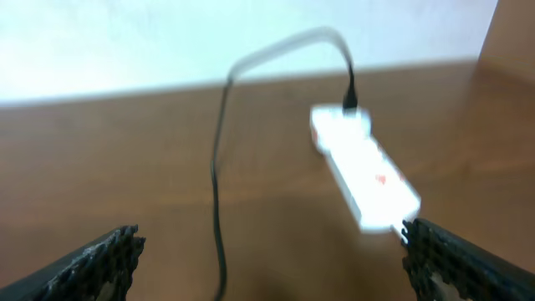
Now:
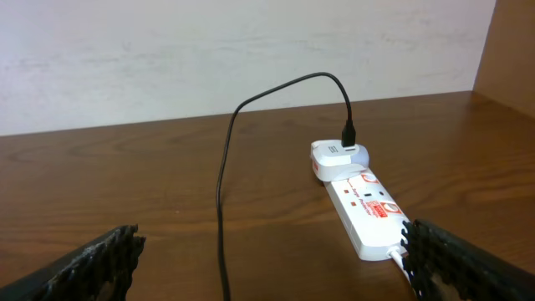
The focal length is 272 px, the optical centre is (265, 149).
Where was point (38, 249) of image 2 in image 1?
[27, 223]
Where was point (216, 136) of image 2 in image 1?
[210, 107]
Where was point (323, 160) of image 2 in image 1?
[323, 126]
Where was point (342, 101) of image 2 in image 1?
[343, 71]
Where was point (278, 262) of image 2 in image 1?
[276, 233]
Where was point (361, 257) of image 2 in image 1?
[361, 229]
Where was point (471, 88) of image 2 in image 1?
[477, 57]
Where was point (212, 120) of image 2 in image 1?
[207, 91]
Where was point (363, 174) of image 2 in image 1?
[364, 143]
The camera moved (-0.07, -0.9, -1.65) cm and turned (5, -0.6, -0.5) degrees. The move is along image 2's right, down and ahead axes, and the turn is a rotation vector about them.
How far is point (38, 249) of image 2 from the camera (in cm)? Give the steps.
Same point in image 1: (27, 223)
Lens distortion: small
Without the rotation = (27, 223) rotated by (-5, 0.6, 0.5) degrees = (25, 246)
Disparity in x = 25 − 38 = -13 px
Pixels from centre = 25 − 265 = -240 px
Depth = (focal length × move right − pixels from centre × move ahead) ÷ disparity = (272 × (-0.07) − (-240) × (-1.65)) ÷ (-13) = (-19.04 − 396) ÷ (-13) = -415.04 ÷ (-13) = 31.9 cm
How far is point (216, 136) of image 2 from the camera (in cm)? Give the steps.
Same point in image 1: (210, 107)
Lens distortion: small
Without the rotation = (210, 107) rotated by (-5, 0.6, 0.5) degrees = (214, 131)
Disparity in y = 131 − 136 = -5 px, too small to triangulate
Depth ≈ 52.6 cm
